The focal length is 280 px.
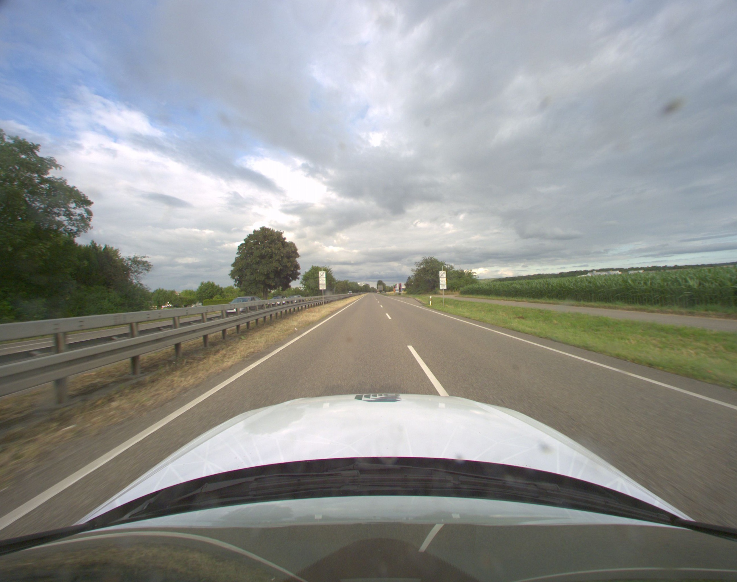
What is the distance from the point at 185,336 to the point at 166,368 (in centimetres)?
76

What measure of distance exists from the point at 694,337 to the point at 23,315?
2901cm

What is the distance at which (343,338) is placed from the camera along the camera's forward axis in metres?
9.07

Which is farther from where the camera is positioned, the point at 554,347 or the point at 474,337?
the point at 474,337

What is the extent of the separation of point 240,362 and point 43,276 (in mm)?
19089

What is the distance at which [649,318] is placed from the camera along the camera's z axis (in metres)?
11.9

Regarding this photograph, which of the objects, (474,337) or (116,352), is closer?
(116,352)

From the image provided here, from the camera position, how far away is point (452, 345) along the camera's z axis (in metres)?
7.84

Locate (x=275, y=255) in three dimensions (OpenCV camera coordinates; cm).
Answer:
(-1658, -562, 4669)

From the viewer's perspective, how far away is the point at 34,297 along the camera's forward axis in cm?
1575

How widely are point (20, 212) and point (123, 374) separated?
16.3m

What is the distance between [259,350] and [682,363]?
926 cm

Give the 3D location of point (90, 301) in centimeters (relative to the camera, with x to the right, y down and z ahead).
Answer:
(-1905, 78, 1854)

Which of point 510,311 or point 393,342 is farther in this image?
point 510,311

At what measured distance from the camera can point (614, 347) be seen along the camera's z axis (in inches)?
275

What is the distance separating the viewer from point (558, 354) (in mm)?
6380

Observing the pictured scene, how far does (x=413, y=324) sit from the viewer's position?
12.6m

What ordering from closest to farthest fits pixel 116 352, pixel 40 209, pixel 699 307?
1. pixel 116 352
2. pixel 699 307
3. pixel 40 209

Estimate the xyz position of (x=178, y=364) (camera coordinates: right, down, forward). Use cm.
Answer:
(-419, 160, 593)

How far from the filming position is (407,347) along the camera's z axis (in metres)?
7.47

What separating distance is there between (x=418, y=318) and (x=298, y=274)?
42.4 meters

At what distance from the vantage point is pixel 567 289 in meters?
20.4

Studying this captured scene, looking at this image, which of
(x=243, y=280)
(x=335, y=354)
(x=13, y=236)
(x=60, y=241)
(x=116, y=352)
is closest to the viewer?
(x=116, y=352)
